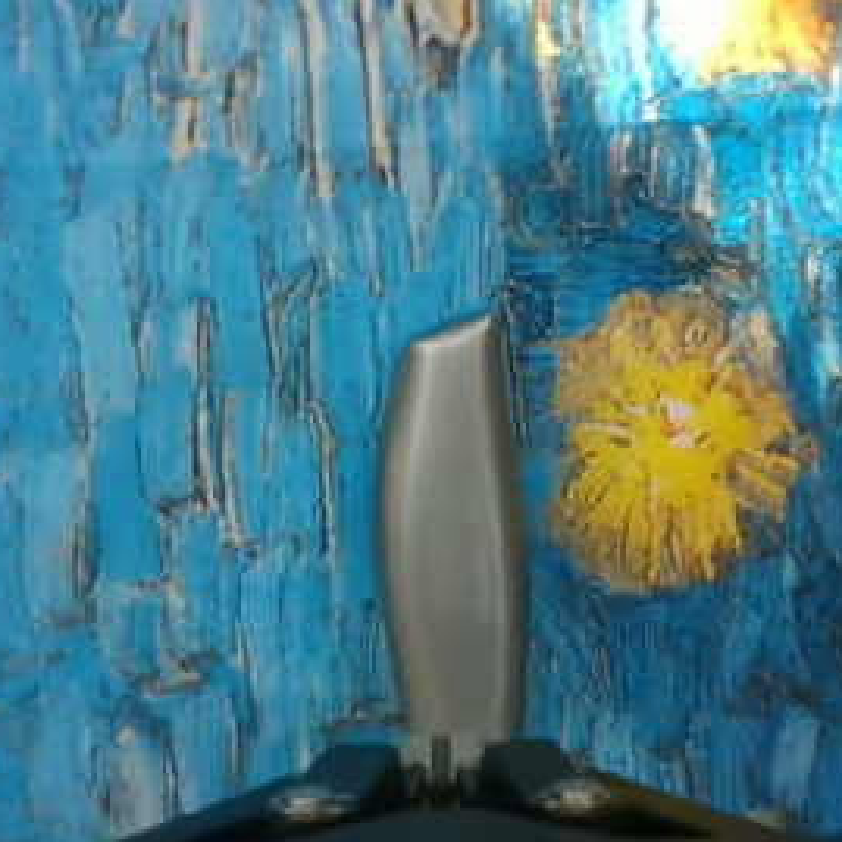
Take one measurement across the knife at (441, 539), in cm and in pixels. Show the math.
True span ≈ 3.2 cm
Endpoints: (379, 544), (522, 534)
Span in pixels = √((522 - 379)² + (544 - 534)²) = 143 px
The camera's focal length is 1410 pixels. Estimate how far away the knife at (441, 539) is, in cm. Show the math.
Distance = focal length · true span / span in pixels = 1410 · 3.2 / 143 = 31.6 cm
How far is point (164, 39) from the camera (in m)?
0.311
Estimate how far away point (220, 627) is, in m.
0.322
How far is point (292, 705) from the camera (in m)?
0.324
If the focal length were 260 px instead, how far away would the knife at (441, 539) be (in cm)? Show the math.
Distance = focal length · true span / span in pixels = 260 · 3.2 / 143 = 5.8 cm
